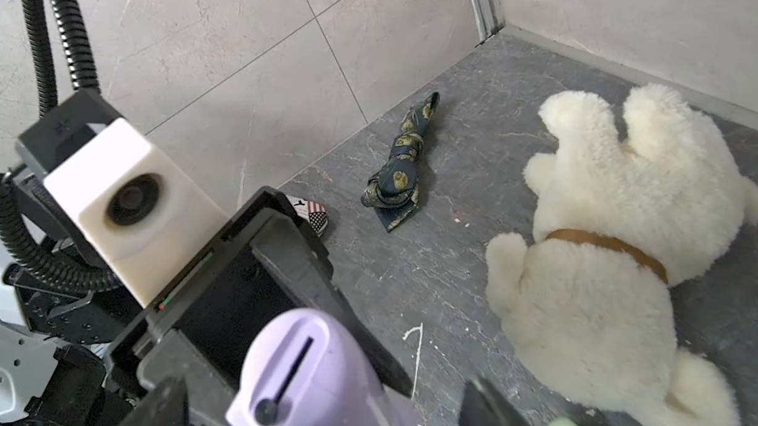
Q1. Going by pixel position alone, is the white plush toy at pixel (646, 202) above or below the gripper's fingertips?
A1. above

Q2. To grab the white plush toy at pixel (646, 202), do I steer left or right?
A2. right

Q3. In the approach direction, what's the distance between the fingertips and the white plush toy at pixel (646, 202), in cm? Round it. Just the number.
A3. 20

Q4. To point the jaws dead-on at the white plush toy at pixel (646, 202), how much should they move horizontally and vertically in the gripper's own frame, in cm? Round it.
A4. right 23, down 8

